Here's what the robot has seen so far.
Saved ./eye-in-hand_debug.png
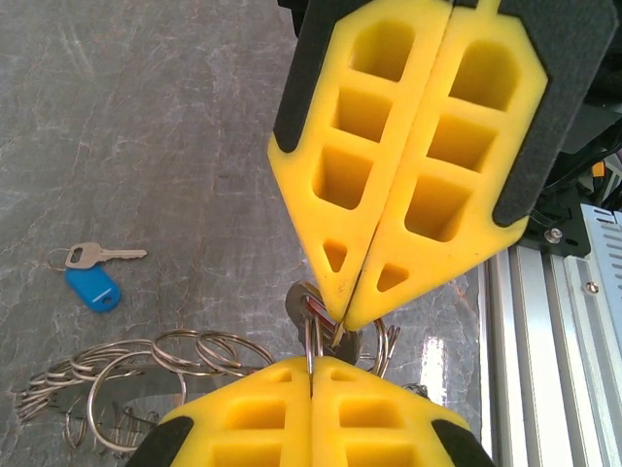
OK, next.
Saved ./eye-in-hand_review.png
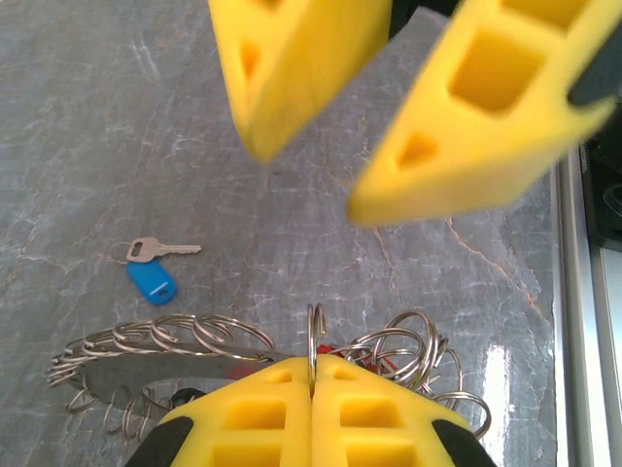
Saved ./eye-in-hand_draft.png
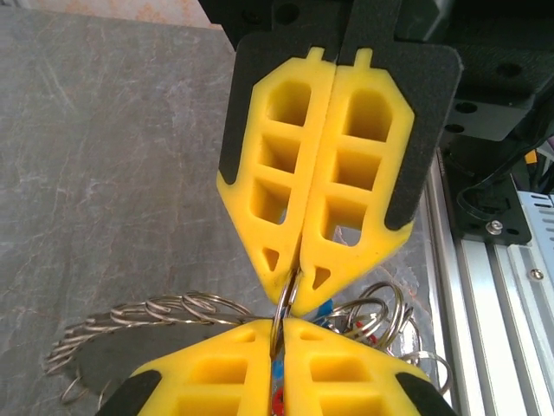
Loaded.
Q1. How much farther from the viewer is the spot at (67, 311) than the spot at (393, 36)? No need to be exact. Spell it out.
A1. Nineteen centimetres.

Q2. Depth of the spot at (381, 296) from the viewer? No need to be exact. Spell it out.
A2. Twenty-eight centimetres.

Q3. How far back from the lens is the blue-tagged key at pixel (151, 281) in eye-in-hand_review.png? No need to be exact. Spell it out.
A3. Twenty-seven centimetres.

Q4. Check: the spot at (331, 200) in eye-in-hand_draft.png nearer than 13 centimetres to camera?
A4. Yes.

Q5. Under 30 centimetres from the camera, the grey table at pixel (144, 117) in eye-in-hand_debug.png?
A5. No.

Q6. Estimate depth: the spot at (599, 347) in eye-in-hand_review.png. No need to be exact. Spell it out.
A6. Twenty-five centimetres.

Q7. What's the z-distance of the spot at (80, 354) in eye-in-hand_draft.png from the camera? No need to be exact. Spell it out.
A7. Twenty-five centimetres.

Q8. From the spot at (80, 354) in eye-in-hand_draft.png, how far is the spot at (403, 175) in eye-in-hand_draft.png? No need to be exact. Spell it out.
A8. Twenty-seven centimetres.

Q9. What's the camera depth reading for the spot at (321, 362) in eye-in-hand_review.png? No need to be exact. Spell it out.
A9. Nine centimetres.

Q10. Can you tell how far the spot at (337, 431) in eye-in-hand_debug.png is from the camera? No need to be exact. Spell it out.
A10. Six centimetres.

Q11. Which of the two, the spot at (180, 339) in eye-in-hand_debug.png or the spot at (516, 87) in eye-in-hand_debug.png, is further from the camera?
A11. The spot at (180, 339) in eye-in-hand_debug.png.

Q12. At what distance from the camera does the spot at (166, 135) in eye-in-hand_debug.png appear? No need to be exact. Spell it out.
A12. Thirty-six centimetres.

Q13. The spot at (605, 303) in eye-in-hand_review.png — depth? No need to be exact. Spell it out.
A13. Twenty-seven centimetres.

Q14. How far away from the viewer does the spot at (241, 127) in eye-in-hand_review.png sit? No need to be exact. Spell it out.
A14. Seven centimetres.

